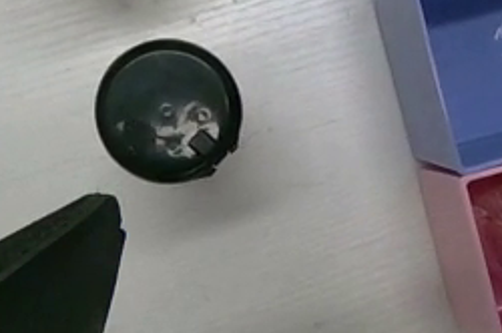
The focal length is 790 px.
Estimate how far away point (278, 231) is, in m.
0.331
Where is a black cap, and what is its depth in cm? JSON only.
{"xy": [169, 109], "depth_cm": 22.1}
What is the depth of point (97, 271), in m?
0.139
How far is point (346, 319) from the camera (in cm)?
33.5
